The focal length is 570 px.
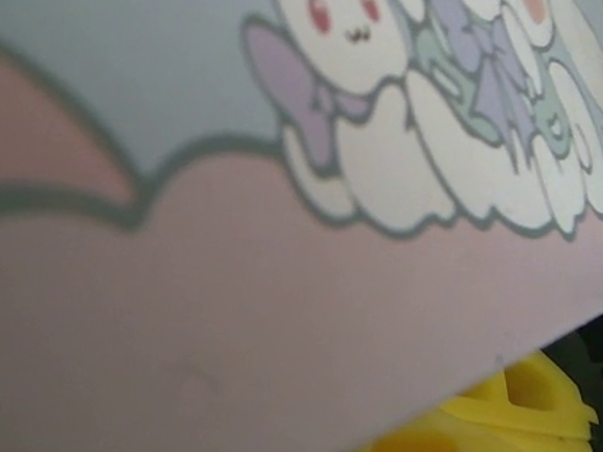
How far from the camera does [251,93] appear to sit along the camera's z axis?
0.162 ft

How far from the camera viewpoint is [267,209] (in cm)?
5.0

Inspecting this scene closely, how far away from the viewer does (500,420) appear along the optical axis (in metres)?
0.11

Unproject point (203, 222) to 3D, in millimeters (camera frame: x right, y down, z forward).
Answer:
(-8, 0, 46)

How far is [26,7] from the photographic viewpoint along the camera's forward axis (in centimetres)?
3.8

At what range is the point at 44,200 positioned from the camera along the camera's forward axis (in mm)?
38

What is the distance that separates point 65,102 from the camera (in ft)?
0.13

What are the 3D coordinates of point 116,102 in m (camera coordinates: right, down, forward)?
(-0.014, -0.009, 0.041)

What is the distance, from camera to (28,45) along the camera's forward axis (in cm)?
3.8

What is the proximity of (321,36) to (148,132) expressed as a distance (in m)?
0.02

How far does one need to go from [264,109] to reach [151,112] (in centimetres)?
1.1

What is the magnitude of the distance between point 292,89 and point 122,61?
0.055ft

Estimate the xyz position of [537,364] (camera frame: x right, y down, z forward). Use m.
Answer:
(0.047, 0.028, 0.122)

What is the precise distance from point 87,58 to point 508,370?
10.7 cm

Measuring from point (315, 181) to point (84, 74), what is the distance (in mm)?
23

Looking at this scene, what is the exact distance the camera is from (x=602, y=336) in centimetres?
13.7

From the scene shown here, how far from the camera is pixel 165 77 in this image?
44 millimetres

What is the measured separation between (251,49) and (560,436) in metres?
0.10
